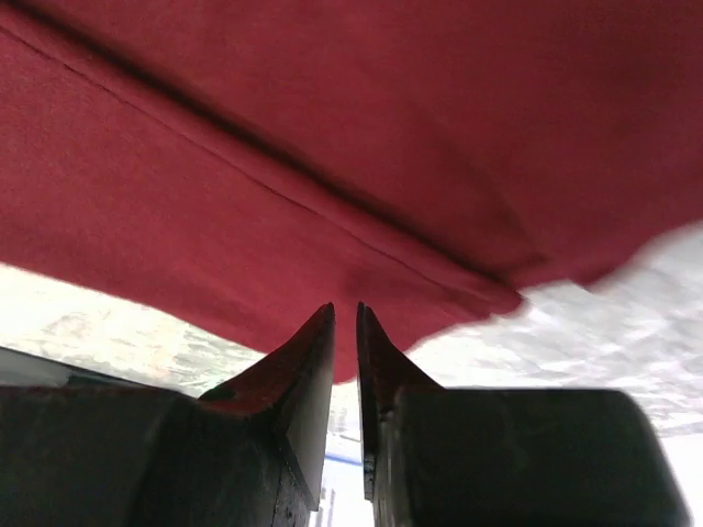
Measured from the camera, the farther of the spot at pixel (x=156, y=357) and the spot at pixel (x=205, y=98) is the spot at pixel (x=156, y=357).
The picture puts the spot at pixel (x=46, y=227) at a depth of 0.153 m.
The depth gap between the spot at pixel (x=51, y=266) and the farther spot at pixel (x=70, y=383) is 0.126 m.
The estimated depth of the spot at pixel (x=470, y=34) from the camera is 0.083 m.
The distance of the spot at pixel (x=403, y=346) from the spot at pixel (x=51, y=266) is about 0.152 m.
